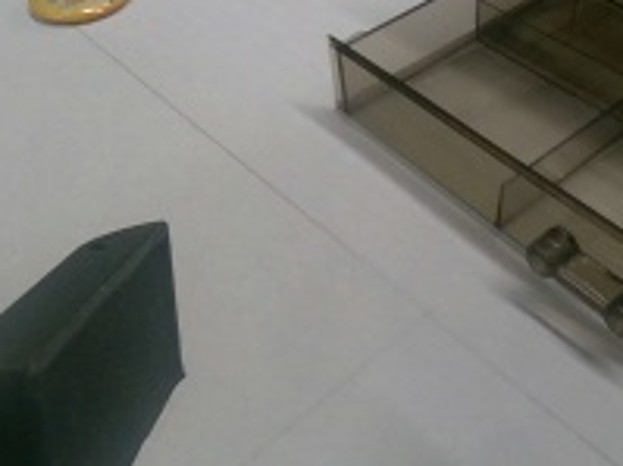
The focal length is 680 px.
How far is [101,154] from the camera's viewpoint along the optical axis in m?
0.242

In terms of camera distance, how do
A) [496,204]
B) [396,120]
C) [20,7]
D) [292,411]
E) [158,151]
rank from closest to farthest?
[292,411]
[496,204]
[396,120]
[158,151]
[20,7]

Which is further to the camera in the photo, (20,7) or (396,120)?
(20,7)

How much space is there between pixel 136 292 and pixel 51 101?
0.205m

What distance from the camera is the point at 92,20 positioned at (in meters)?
0.302

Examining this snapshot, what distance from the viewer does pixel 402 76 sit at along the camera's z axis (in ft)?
0.809

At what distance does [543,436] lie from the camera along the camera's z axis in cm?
15.8

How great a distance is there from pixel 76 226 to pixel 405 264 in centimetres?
10.3

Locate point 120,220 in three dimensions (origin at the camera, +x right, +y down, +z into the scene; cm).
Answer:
(-5.9, -0.4, 22.0)

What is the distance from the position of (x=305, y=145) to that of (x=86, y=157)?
0.075 m

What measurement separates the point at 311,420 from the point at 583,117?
141 mm

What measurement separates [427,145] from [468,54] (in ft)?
0.224

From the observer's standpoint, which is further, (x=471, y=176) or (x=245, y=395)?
(x=471, y=176)

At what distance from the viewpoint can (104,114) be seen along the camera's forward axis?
258 mm

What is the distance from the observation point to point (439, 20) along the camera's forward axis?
242mm

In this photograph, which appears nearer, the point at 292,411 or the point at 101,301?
the point at 101,301

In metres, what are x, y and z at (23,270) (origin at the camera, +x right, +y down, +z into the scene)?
(-0.084, 0.011, 0.210)

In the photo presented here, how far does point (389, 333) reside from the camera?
18.2 centimetres

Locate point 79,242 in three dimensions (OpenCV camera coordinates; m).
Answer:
(-0.070, 0.003, 0.215)

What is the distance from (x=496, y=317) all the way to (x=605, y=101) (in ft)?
0.328

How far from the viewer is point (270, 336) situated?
185 millimetres

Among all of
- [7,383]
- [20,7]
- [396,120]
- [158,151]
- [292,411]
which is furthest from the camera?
[20,7]

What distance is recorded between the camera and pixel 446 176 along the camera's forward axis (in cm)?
20.8
